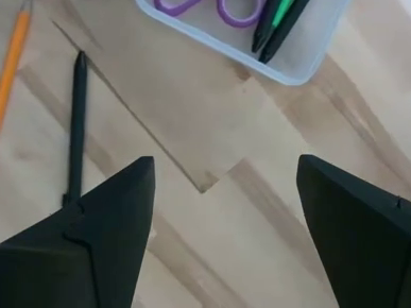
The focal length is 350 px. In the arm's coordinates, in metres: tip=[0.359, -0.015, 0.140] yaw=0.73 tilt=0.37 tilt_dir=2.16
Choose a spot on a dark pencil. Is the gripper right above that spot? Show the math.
Dark pencil: at (76, 127)
Spot straight below the gripper: (205, 142)
Offset right in the picture ≈ -0.093 m
Offset up in the picture ≈ 0.011 m
Picture right, in the arm's axes = (cos(yaw), sin(yaw)) = (cos(0.73), sin(0.73)) = (0.745, 0.667)
Picture up, in the arm's axes = (-sin(yaw), cos(yaw)) = (-0.667, 0.745)
Move = offset right × picture right + offset up × picture up = -0.093 × (0.745, 0.667) + 0.011 × (-0.667, 0.745) = (-0.077, -0.054) m
Target = tip + move = (0.359, -0.015) + (-0.077, -0.054) = (0.282, -0.069) m
Distance to move = √((-0.077)² + (-0.054)²) = 0.094 m
Lined up (within 0.02 m)? 0.094 ≥ 0.02, so no
